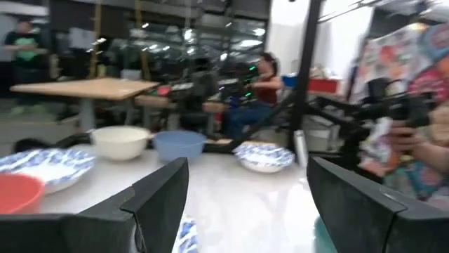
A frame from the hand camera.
quick check: the red bowl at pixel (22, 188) left or right of the tool tip
Left

How far forward along the approach axis does the red bowl sit relative to the gripper's fingertips? I need it in m.
Around 0.210 m

